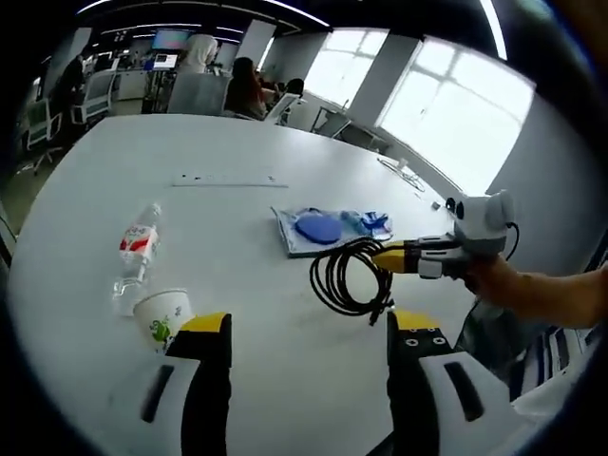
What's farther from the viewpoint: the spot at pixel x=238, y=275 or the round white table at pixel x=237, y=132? It's the round white table at pixel x=237, y=132.
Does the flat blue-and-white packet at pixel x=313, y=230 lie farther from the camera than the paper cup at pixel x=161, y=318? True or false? True.
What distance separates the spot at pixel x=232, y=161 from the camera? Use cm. 52.2 cm.
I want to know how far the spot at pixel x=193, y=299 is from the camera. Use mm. The camera is 223 mm from the spot at pixel x=193, y=299.
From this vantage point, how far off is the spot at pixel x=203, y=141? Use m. The depth is 0.555 m.
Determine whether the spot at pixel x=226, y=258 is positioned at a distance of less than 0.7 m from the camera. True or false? True.
